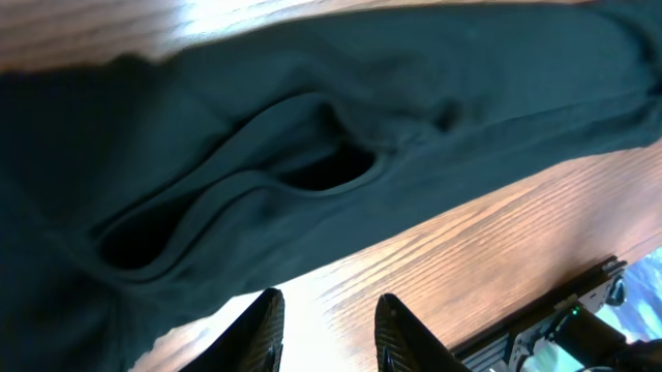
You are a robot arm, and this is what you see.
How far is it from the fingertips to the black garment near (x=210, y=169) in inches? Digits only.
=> 4.8
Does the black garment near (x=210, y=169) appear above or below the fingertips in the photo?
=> above
